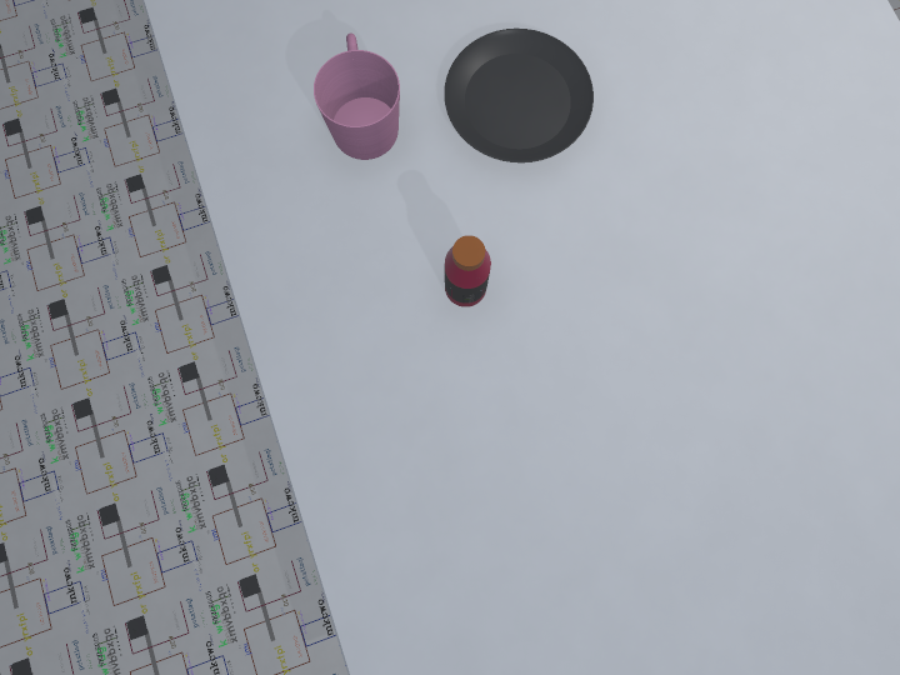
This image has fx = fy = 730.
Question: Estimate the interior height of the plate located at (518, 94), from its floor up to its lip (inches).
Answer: 0.5

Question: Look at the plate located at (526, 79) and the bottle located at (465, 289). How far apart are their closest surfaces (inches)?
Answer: 4.7

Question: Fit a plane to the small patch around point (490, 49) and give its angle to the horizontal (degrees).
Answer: 28

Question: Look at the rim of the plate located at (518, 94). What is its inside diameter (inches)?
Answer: 6.4

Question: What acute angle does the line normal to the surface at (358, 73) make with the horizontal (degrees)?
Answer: 5

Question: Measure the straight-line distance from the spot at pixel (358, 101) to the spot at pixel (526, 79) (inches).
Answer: 7.6

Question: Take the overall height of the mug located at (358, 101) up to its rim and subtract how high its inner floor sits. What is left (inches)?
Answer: 3.0

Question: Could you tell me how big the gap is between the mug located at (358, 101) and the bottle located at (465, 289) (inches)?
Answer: 5.8

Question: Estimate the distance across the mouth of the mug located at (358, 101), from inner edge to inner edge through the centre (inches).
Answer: 3.3

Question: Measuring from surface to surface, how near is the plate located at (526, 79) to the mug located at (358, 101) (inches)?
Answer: 2.1

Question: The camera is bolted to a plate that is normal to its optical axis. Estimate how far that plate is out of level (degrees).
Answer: 13

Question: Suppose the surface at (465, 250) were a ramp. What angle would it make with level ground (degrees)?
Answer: 0

